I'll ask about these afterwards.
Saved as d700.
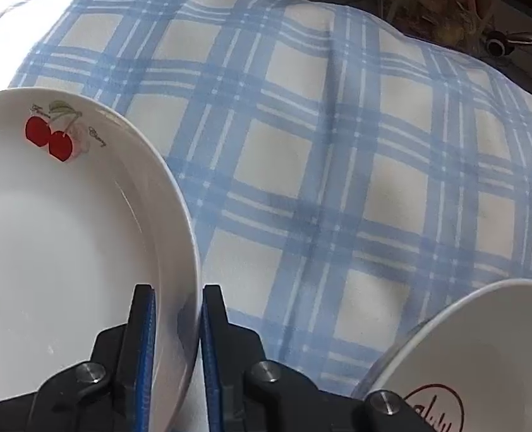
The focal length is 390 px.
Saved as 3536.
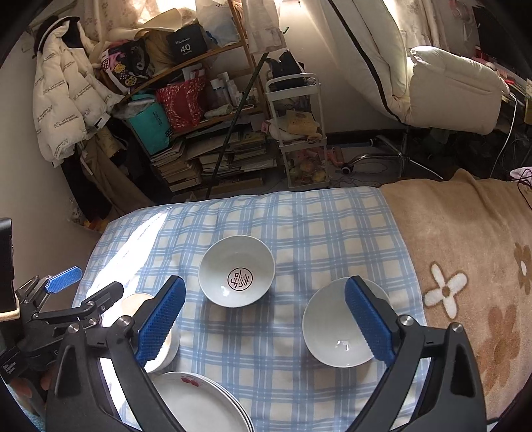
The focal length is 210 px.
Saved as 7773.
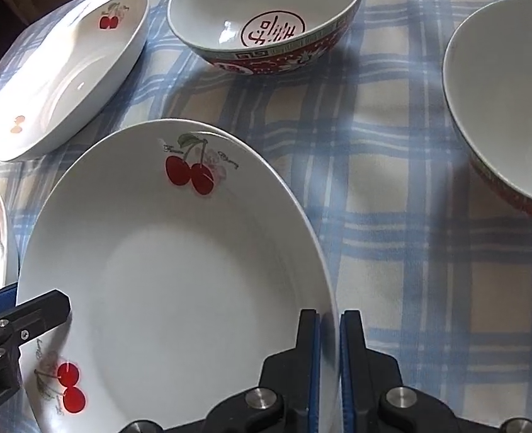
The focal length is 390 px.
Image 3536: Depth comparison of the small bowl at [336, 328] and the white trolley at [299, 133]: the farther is the white trolley.
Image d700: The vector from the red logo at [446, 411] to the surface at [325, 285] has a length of 7.6 cm.
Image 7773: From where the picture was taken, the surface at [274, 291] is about 15.0 cm away.
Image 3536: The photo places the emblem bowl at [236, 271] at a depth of 33.1 cm.
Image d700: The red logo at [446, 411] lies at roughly 13.1 cm from the camera.
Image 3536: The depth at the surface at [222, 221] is 42.3 cm.
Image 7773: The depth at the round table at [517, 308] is 12.9 cm.
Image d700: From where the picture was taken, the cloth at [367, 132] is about 17.2 cm away.
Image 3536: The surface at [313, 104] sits 88.0 cm from the camera.
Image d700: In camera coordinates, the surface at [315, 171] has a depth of 16.6 cm.
